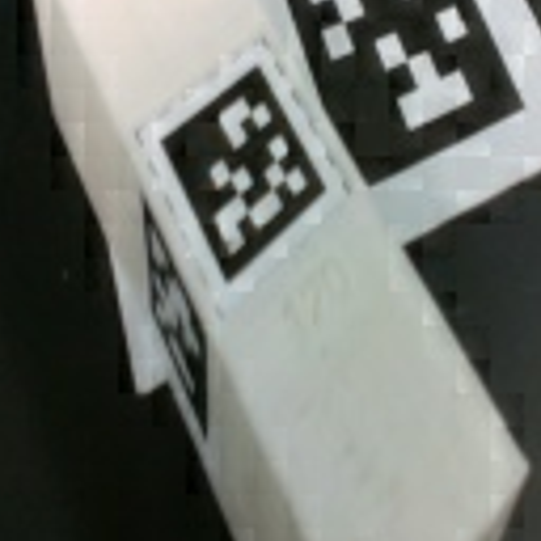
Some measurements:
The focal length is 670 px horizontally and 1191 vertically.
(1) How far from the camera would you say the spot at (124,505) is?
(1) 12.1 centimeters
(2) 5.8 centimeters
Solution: 1
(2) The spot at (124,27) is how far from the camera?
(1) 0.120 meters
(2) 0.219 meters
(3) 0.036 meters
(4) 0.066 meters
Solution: 1
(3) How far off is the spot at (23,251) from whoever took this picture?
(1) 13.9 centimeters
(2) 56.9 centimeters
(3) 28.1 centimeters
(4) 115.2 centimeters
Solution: 1
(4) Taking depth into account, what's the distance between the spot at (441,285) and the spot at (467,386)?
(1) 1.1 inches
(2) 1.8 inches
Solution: 2
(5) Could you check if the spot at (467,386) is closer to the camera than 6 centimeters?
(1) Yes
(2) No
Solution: 2
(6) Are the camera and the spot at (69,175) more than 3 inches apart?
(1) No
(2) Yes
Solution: 2
